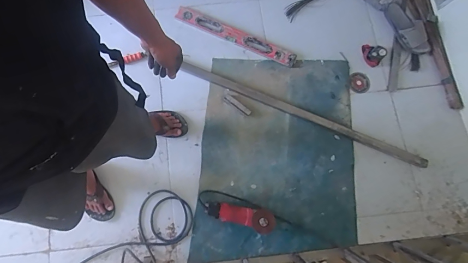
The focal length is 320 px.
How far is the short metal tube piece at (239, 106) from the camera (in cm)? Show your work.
Edges: (224, 95), (250, 114)
Physical size ≈ 14.2 cm
Apparent size = sqrt((250 - 224)^2 + (114 - 95)^2) = 32 px
Distance from the camera = focal length * physical size / apparent size = 320 * 14.2 / 32 = 142.0 cm
